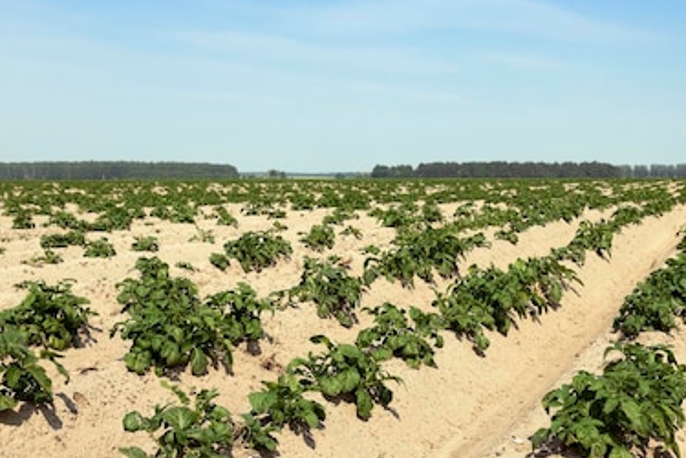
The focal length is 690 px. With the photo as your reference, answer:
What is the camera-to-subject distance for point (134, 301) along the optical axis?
1085 centimetres

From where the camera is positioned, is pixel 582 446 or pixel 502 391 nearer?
pixel 582 446

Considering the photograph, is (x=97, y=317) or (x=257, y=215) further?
(x=257, y=215)

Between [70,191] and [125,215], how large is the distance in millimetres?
28676

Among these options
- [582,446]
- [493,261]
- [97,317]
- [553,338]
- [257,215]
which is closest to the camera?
[582,446]

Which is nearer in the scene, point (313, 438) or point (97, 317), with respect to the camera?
point (313, 438)

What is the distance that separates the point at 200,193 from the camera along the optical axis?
49.6 metres

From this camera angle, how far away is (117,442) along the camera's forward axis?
7.54 meters

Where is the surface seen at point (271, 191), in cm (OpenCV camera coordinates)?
(-549, -295, 5440)

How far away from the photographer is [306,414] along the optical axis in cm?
763

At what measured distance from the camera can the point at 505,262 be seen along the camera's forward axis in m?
19.0

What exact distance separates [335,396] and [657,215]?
29.2m

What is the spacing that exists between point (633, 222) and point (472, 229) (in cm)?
921

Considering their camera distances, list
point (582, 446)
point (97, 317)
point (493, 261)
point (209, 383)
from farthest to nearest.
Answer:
point (493, 261), point (97, 317), point (209, 383), point (582, 446)

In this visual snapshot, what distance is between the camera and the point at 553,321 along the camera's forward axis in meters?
14.4

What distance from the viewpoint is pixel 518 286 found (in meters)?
13.6

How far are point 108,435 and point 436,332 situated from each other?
5.18 metres

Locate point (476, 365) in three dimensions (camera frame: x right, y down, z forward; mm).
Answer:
(2184, 2217, 11121)

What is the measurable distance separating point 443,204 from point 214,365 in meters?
30.4

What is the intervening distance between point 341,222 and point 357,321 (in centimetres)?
1365

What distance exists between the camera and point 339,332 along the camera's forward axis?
11489mm

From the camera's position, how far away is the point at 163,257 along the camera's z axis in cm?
1652

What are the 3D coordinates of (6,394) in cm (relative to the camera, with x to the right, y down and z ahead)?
(-345, 170, 749)
